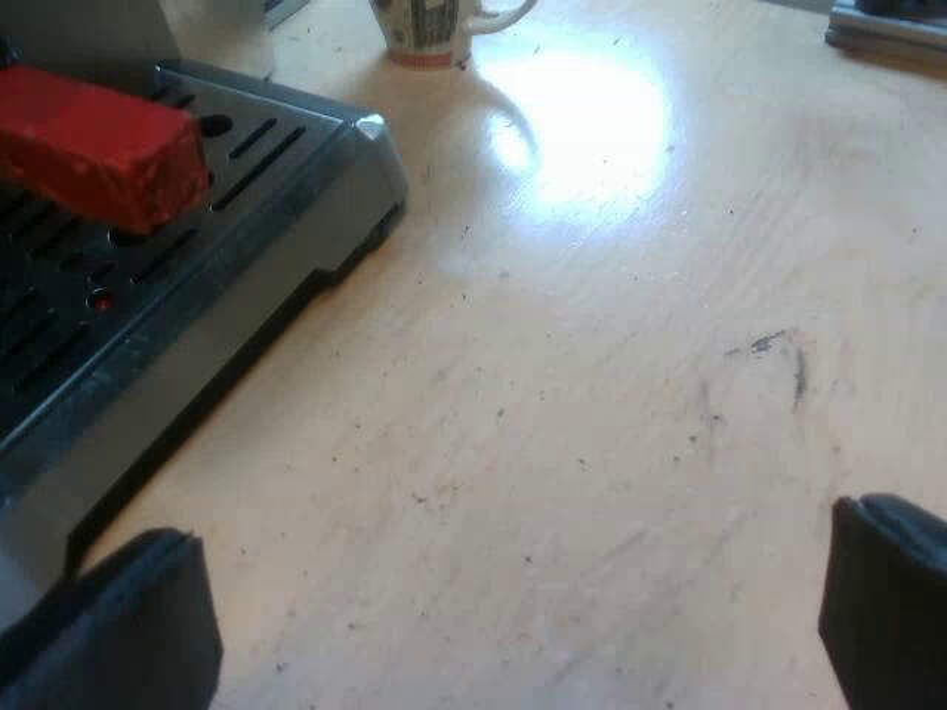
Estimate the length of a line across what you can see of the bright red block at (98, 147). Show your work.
Physical size ≈ 2.5 cm
Endpoints: (78, 214), (115, 92)
Size in pixels = √((115 - 78)² + (214 - 92)²) = 127 px
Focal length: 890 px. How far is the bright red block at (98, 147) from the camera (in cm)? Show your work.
Distance from the camera = focal length · physical size / size in pixels = 890 · 2.5 / 127 = 17.5 cm
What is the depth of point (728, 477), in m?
0.341
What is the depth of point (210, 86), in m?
0.432
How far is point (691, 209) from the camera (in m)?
0.450
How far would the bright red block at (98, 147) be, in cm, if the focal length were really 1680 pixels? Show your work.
Distance from the camera = focal length · physical size / size in pixels = 1680 · 2.5 / 127 = 33.1 cm
